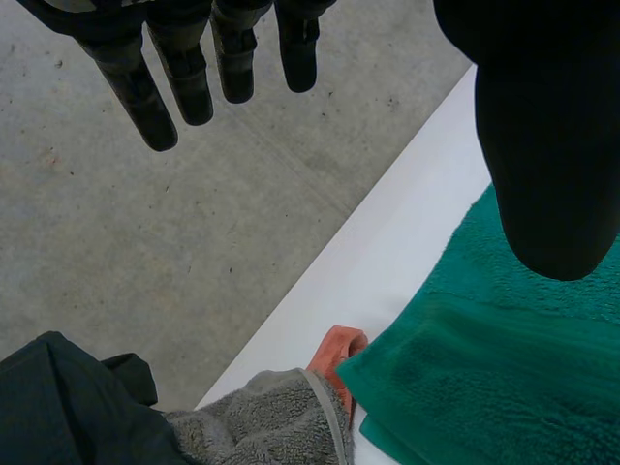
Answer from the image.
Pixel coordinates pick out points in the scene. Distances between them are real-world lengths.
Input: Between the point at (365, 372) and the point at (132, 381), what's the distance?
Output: approximately 19.6 centimetres
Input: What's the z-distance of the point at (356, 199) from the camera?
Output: approximately 68.7 centimetres
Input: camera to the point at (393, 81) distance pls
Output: approximately 70.2 centimetres
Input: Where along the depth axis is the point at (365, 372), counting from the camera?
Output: approximately 27.2 centimetres
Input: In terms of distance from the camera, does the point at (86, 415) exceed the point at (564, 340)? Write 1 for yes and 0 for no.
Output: 1
